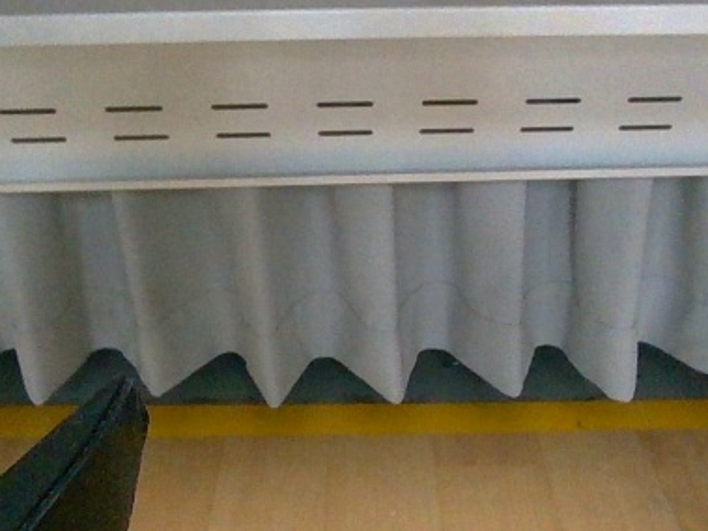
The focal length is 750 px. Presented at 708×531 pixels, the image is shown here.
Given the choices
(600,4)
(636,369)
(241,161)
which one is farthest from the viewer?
(636,369)

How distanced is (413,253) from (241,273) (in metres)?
0.187

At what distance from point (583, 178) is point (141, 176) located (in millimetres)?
432

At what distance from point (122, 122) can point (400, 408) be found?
0.420m

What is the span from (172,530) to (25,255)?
1.034 feet

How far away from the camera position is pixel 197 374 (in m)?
0.850

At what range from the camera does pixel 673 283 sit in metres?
0.824

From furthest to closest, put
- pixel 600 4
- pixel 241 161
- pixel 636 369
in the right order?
pixel 636 369
pixel 241 161
pixel 600 4

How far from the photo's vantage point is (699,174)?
28.21 inches

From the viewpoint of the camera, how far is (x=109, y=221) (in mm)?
783

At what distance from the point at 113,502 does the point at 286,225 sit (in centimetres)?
68.1

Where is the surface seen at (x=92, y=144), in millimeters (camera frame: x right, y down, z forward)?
(-238, -110, 670)

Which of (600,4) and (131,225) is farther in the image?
(131,225)

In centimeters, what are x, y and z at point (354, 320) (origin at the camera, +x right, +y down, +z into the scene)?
(0.0, 5.8, 80.8)

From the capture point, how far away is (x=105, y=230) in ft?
2.590

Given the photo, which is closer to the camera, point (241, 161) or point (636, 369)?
point (241, 161)

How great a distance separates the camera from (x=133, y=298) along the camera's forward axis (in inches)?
31.02

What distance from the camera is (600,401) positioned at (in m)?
0.831

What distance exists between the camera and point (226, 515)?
755 millimetres

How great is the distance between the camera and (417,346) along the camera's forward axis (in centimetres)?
81.6

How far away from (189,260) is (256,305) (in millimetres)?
93

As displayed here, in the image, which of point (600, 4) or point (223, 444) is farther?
point (223, 444)

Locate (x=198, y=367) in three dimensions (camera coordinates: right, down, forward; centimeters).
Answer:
(-17.2, 11.2, 83.1)
